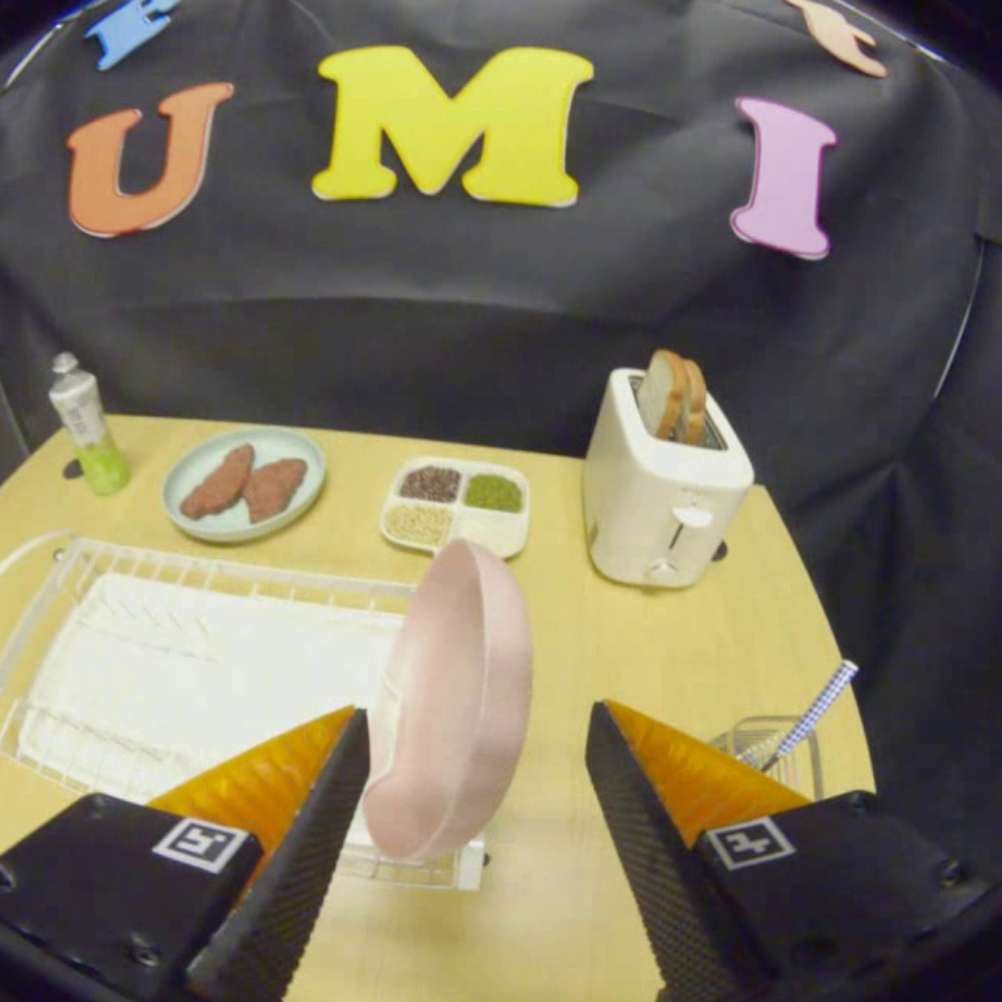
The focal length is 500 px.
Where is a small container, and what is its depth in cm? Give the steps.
Position in the image: (429, 513)
Edge pixels: (385, 498), (529, 515)
Size in pixels = sqrt((529 - 385)^2 + (515 - 498)^2) = 145 px
Physical size: about 15.9 cm
Depth = focal length * physical size / size in pixels = 500 * 15.9 / 145 = 54.8 cm
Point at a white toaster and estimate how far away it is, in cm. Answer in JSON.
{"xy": [664, 487], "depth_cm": 40.5}
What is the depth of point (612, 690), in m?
0.405
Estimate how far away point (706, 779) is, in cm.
9.1
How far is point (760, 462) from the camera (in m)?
0.736
